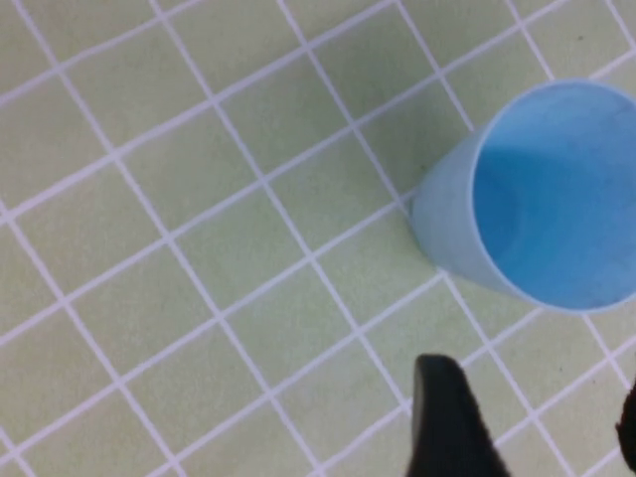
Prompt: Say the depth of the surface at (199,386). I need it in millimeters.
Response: 275mm

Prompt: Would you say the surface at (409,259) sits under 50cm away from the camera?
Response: yes

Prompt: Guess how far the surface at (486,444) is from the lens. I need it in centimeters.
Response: 7.5cm

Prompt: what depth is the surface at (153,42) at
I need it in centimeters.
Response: 27.8cm

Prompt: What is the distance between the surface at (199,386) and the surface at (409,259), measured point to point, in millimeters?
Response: 115mm

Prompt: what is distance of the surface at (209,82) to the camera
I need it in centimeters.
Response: 28.1cm

